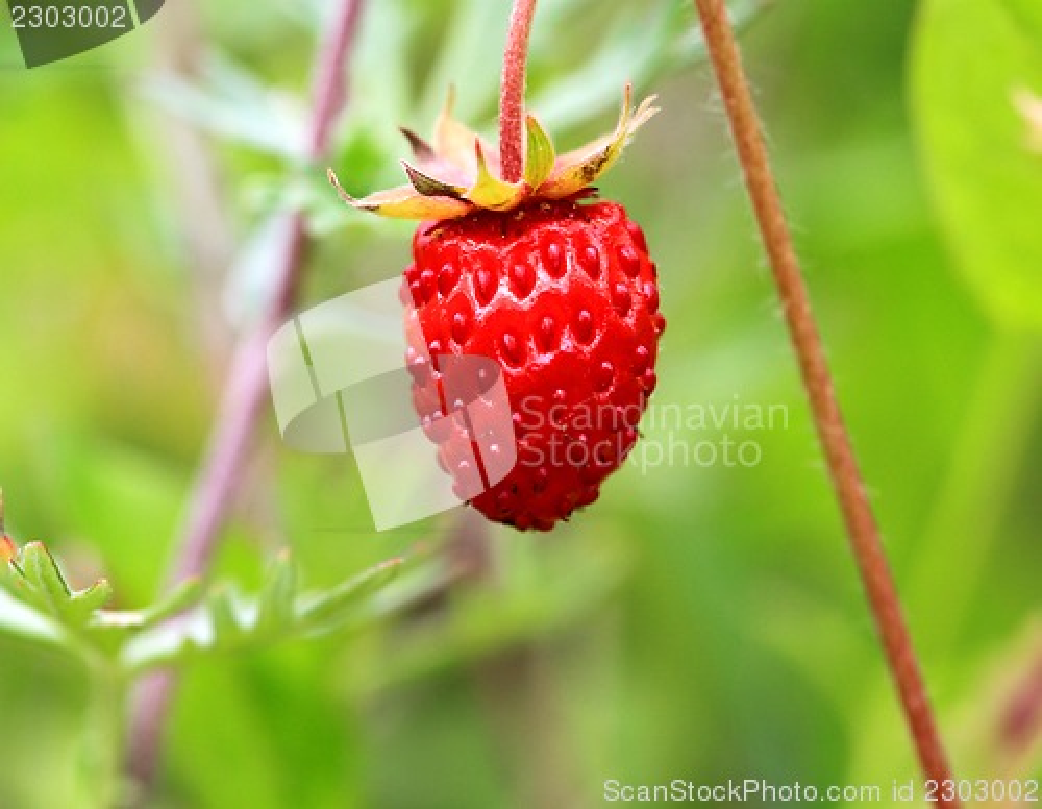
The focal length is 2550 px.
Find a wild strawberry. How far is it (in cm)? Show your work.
Pixel: (530, 309)
Endpoints: (447, 109), (567, 513)
Span in pixels = sqrt((567 - 447)^2 + (513 - 109)^2) = 421 px
Physical span: about 1.8 cm
Depth = focal length * physical span / span in pixels = 2550 * 1.8 / 421 = 10.9 cm
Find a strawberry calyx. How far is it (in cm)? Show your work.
Pixel: (478, 167)
Endpoints: (344, 201), (657, 109)
Span in pixels = sqrt((657 - 344)^2 + (201 - 109)^2) = 326 px
Physical span: about 1.4 cm
Depth = focal length * physical span / span in pixels = 2550 * 1.4 / 326 = 11.0 cm
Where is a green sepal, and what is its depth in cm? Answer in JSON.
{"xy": [597, 153], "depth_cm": 10.8}
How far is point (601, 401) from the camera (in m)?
0.109
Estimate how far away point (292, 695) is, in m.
0.149
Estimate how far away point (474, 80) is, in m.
0.147
